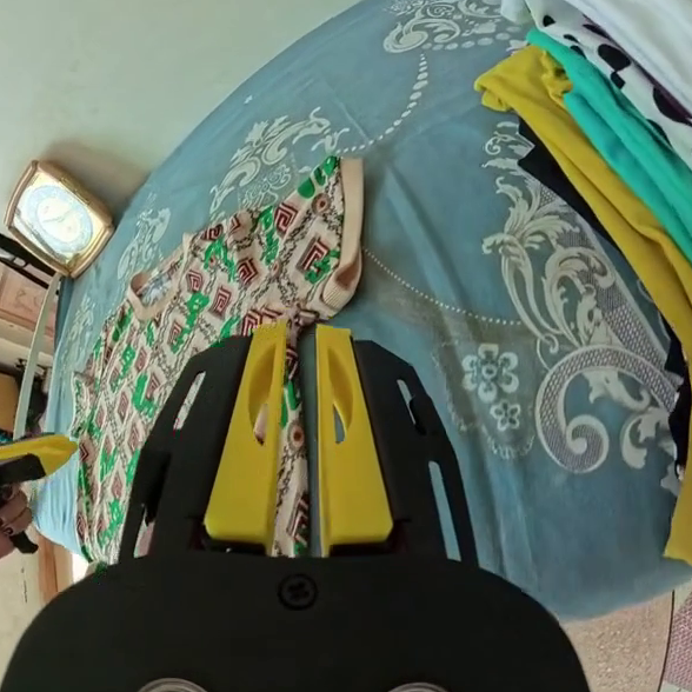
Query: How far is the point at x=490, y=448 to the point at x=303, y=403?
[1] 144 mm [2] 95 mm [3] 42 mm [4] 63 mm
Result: 1
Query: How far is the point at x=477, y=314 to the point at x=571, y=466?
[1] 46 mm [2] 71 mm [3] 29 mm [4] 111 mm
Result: 4
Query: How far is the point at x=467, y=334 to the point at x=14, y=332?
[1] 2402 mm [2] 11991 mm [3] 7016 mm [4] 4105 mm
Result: 1
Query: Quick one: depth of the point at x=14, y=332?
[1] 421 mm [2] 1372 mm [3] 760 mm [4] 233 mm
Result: 2
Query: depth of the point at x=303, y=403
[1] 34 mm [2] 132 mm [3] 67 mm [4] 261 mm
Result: 4
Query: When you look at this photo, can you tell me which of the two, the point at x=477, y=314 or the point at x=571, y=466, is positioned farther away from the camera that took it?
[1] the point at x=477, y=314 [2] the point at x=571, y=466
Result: 1
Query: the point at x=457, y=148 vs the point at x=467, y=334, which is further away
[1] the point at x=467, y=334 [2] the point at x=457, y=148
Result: 2
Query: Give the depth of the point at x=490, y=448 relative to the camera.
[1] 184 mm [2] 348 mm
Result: 1
